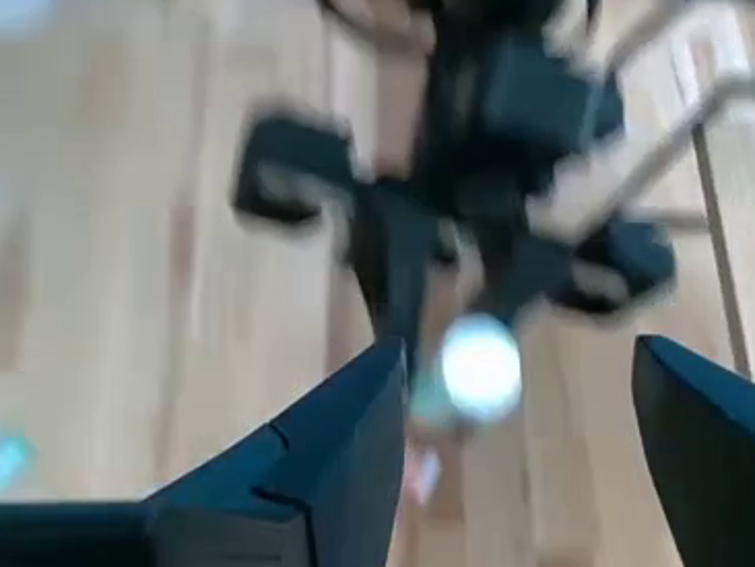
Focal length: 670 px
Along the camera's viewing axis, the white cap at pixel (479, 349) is 20.2 centimeters out.
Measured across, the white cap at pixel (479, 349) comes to 2.5 centimeters.
